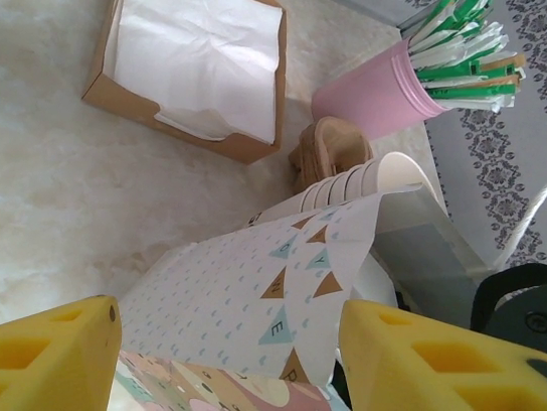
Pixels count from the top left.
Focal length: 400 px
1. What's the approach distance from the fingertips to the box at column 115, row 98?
0.291m from the fingertips.
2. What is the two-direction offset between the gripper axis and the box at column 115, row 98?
To center the box at column 115, row 98 on the tool axis, the gripper moves 0.108m to the left and 0.027m down.
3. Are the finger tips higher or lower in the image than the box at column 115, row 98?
In the image, the finger tips appear lower than the box at column 115, row 98.
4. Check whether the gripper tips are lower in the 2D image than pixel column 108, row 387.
No.
